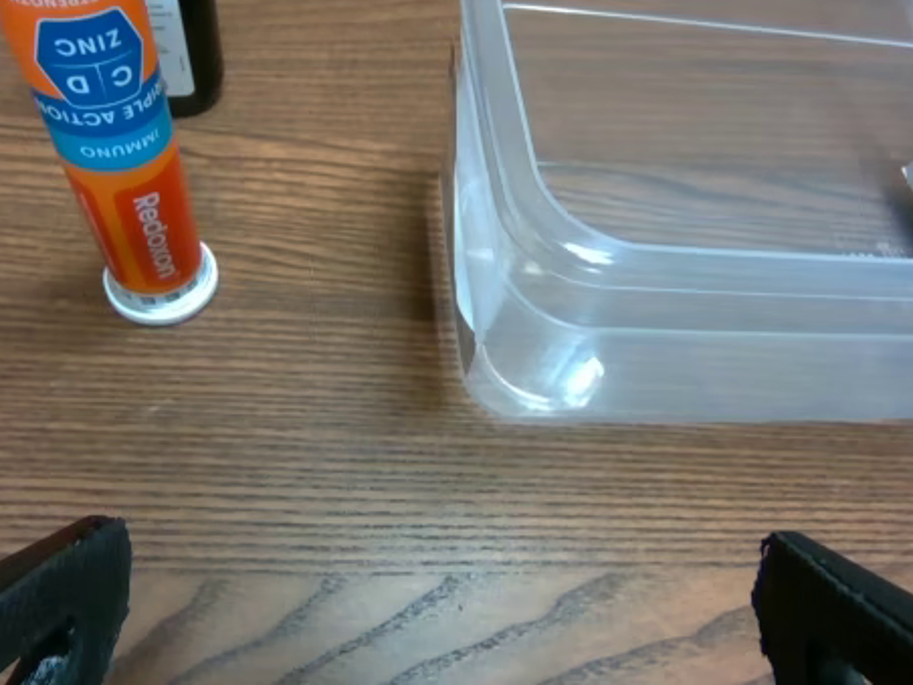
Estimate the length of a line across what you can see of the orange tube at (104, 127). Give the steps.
Physical span ≈ 2.6 cm
Edges: (56, 147), (167, 102)
Span in the image = √((167 − 56)² + (147 − 102)²) = 120 px
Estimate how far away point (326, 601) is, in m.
0.17
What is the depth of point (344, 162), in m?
0.25
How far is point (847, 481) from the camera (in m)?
0.22
